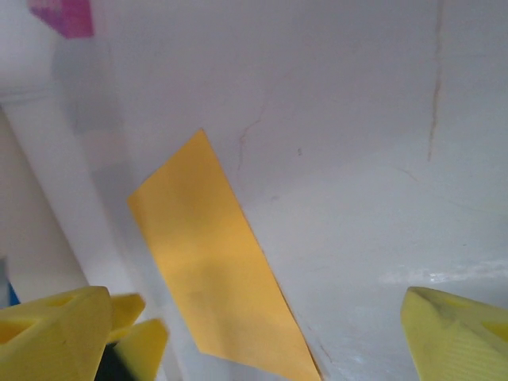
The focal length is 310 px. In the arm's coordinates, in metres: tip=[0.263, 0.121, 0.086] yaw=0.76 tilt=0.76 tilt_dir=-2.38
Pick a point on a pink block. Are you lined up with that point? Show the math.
Pink block: at (69, 16)
Spot straight below the gripper: (370, 210)
Error right in the image ≈ -0.289 m
Error up in the image ≈ 0.086 m
Image right, in the arm's axes = (cos(yaw), sin(yaw)) = (cos(0.76), sin(0.76)) = (0.725, 0.689)
Image up, in the arm's axes = (-sin(yaw), cos(yaw)) = (-0.689, 0.725)
Move = error right * image right + error up * image up = -0.289 * (0.725, 0.689) + 0.086 * (-0.689, 0.725) = (-0.269, -0.137) m
Goal = tip + move = (0.263, 0.121) + (-0.269, -0.137) = (-0.006, -0.016) m
Length of the move = sqrt((-0.269)^2 + (-0.137)^2) = 0.302 m
Lined up (within 0.02 m)? 0.302 >= 0.02, so no
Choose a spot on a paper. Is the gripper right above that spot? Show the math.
Paper: at (207, 253)
Spot straight below the gripper: (370, 210)
Error right in the image ≈ -0.128 m
Error up in the image ≈ -0.095 m
Image right, in the arm's axes = (cos(yaw), sin(yaw)) = (cos(0.76), sin(0.76)) = (0.725, 0.689)
Image up, in the arm's axes = (-sin(yaw), cos(yaw)) = (-0.689, 0.725)
Move = error right * image right + error up * image up = -0.128 * (0.725, 0.689) + (-0.095) * (-0.689, 0.725) = (-0.027, -0.157) m
Goal = tip + move = (0.263, 0.121) + (-0.027, -0.157) = (0.236, -0.036) m
Length of the move = sqrt((-0.027)^2 + (-0.157)^2) = 0.159 m
Lined up (within 0.02 m)? 0.159 >= 0.02, so no
